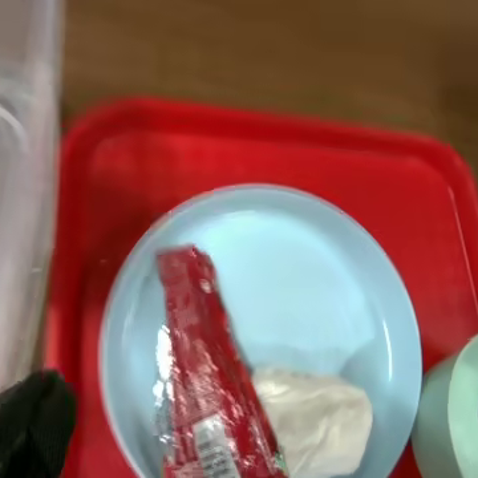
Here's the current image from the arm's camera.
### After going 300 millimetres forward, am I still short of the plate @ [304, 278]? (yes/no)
No.

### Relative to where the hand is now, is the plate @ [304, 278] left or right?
Confirmed: right.

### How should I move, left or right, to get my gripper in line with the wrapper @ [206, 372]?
Should be left.

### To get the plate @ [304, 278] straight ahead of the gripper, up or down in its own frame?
In the gripper's own frame, pointing straight at the plate @ [304, 278] requires the gripper to move down.

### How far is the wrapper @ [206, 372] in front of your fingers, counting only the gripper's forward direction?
3.4 inches from the fingertips.

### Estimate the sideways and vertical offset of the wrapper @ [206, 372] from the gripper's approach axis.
Move the gripper 1.3 inches to the left and 3.0 inches down.

